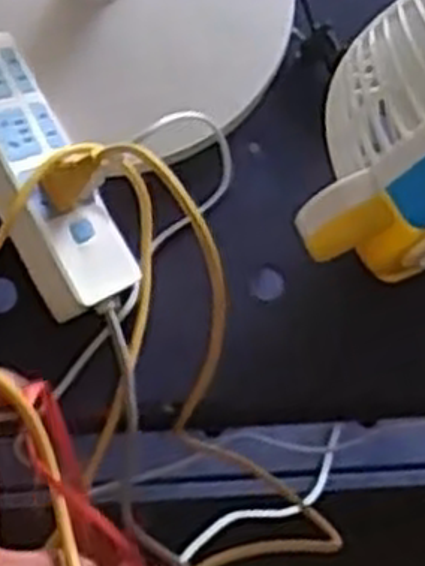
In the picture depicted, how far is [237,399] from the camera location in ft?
2.33

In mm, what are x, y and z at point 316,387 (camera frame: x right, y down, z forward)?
(67, 66, 715)

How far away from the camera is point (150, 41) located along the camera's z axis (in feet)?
2.37

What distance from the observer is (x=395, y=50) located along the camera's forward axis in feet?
1.92

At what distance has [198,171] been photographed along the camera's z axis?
2.366ft

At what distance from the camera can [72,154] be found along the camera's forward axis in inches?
25.20

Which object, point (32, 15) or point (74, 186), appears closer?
point (74, 186)

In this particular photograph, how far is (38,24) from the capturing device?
0.72 m

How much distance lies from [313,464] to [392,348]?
522mm

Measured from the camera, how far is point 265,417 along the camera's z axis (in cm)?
72.5

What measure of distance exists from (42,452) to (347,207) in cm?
19.7

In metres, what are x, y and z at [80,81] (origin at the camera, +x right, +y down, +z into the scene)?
(-0.090, -0.137, 0.716)

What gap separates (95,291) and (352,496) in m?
0.67

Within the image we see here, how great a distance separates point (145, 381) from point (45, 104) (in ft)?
0.62

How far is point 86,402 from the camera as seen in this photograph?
71.3 centimetres

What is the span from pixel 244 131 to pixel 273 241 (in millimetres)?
82

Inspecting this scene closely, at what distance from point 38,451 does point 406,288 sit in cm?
28.5

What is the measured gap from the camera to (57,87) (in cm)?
71.6

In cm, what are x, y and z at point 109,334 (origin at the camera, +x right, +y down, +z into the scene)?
(-6.4, 3.2, 67.5)
